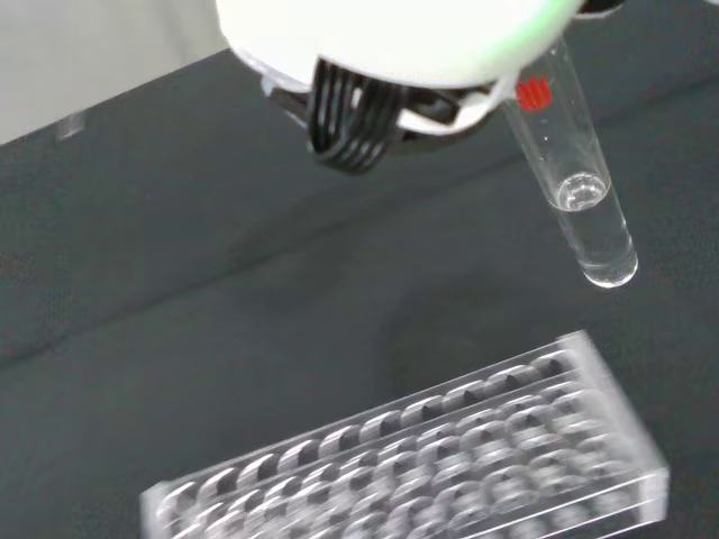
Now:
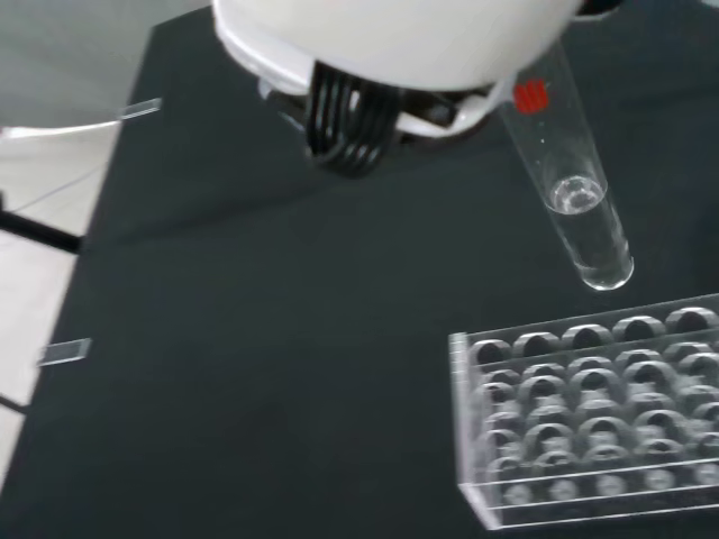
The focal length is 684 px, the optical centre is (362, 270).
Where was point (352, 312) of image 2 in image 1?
[86, 469]
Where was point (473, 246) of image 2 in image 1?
[199, 382]
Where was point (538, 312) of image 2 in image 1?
[254, 440]
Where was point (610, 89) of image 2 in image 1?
[314, 216]
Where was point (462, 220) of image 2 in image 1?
[190, 357]
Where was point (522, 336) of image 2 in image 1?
[208, 480]
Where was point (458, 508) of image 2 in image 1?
out of view
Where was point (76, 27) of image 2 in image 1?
out of view
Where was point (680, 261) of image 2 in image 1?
[368, 371]
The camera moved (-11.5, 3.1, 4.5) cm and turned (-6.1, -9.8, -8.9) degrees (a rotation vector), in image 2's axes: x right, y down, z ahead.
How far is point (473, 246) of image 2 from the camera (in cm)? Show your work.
Same point in image 1: (199, 382)
Lens distortion: small
Without the rotation = (199, 382) rotated by (6.1, 9.8, 8.9) degrees = (310, 290)
Parallax in x = 310 - 473 = -163 px
Pixels from centre = 310 - 362 = -52 px
Depth = (focal length × move right - pixels from centre × move ahead) / parallax = (684 × (-11.5) - (-52) × 4.5) / (-163) = (-7866 - (-234)) / (-163) = -7632 / (-163) = 46.8 cm
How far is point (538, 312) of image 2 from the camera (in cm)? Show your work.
Same point in image 1: (254, 440)
Lens distortion: small
Without the rotation = (254, 440) rotated by (6.1, 9.8, 8.9) degrees = (354, 354)
Parallax in x = 354 - 538 = -184 px
Pixels from centre = 354 - 362 = -8 px
Depth = (focal length × move right - pixels from centre × move ahead) / parallax = (684 × (-11.5) - (-8) × 4.5) / (-184) = (-7866 - (-36)) / (-184) = -7830 / (-184) = 42.6 cm
